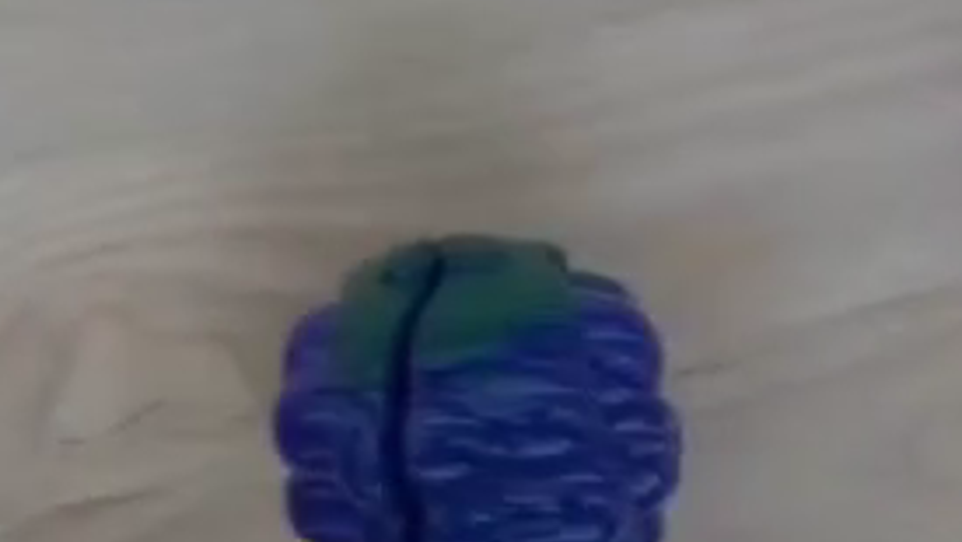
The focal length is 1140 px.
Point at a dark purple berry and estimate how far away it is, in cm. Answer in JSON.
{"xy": [481, 466], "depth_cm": 12.1}
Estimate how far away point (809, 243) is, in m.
0.17
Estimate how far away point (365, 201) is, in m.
0.16
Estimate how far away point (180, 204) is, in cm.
15.4
